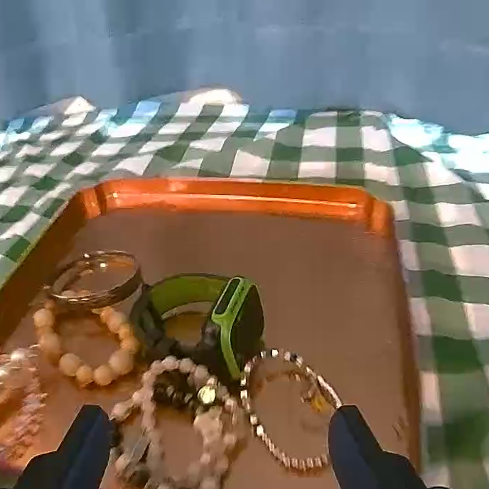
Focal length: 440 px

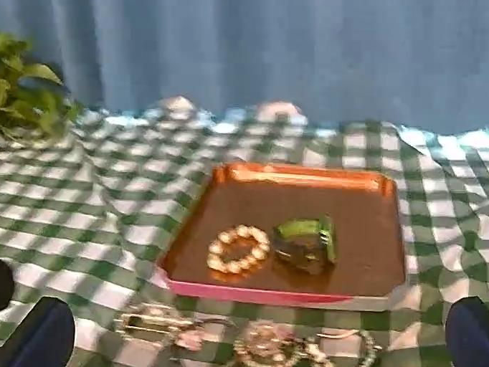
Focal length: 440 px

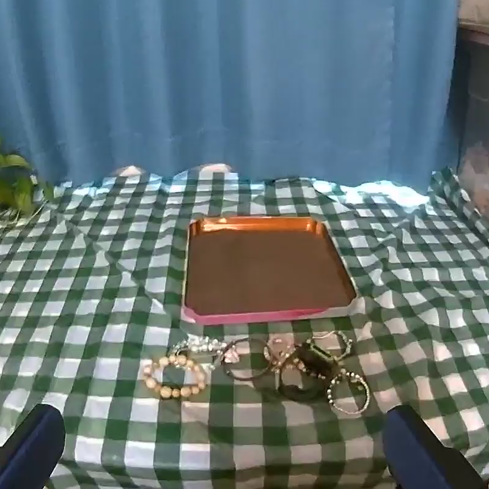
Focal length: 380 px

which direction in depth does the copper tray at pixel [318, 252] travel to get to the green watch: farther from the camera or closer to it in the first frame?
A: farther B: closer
B: closer
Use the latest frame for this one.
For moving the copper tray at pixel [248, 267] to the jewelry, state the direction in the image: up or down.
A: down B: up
A: down
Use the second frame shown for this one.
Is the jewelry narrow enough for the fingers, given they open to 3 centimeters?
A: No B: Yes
A: No
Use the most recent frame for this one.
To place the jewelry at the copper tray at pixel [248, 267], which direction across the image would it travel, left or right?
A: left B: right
B: right
